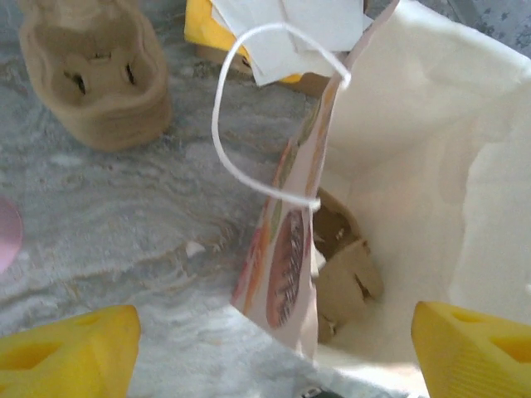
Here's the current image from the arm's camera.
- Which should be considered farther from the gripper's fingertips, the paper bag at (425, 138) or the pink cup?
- The pink cup
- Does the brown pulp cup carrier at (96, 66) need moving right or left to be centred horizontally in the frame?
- Right
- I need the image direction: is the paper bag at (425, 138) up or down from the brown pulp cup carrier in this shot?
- Down
